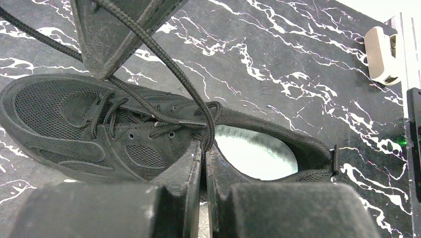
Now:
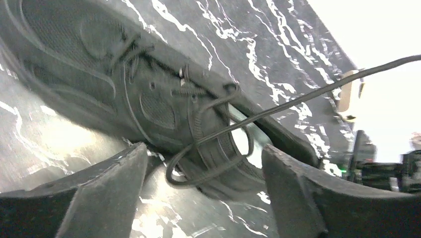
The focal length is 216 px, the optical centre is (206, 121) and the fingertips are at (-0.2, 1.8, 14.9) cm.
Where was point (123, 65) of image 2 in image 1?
[103, 125]
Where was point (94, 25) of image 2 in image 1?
[72, 99]
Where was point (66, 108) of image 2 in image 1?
[78, 173]
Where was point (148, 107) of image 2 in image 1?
[135, 155]
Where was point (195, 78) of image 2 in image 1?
[165, 116]
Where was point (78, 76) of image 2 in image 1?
[71, 148]
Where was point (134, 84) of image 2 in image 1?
[116, 139]
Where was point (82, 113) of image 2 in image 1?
[89, 175]
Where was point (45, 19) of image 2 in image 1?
[34, 111]
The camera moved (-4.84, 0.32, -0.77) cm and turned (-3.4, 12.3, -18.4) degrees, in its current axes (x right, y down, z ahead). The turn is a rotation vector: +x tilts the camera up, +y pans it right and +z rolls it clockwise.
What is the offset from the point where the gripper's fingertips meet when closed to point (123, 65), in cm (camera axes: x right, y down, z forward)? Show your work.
Same point in image 1: (103, 125)
Lens distortion: small
With the camera's turn undone = (103, 125) rotated by (3.4, -12.3, 18.4) degrees = (46, 66)
Disparity in x = 46 - 123 = -77 px
Pixels from centre = 46 - 206 = -160 px
Depth = (focal length * move right - pixels from centre * move ahead) / disparity = (216 * (-4.84) - (-160) * (-0.77)) / (-77) = (-1045.44 - 123.2) / (-77) = -1168.64 / (-77) = 15.2 cm
Right of the camera = (x - centre x) * depth / focal length = (123 - 206) * 15.2 / 216 = -5.8 cm
Down from the camera = (y - centre y) * depth / focal length = (65 - 121) * 15.2 / 216 = -3.9 cm
Offset = (right, down, depth) - fingertips = (-5.8, -3.9, 15.2) - (-0.2, 1.8, 14.9) = (-5.6, -5.7, 0.3) cm
Would closing now pinch that exact spot? no
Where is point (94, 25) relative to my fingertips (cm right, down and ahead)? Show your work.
Same point in image 1: (72, 99)
Lens distortion: small
With the camera's turn undone = (72, 99) rotated by (3.4, -12.3, 18.4) degrees = (15, 23)
Disparity in x = 15 - 94 = -79 px
Pixels from centre = 15 - 206 = -191 px
Depth = (focal length * move right - pixels from centre * move ahead) / disparity = (216 * (-4.84) - (-191) * (-0.77)) / (-79) = (-1045.44 - 147.07) / (-79) = -1192.51 / (-79) = 15.1 cm
Right of the camera ≈ -8.0 cm
Down from the camera ≈ -6.8 cm
Offset = (right, down, depth) - fingertips = (-8.0, -6.8, 15.1) - (-0.2, 1.8, 14.9) = (-7.8, -8.6, 0.2) cm
Would closing now pinch that exact spot? no
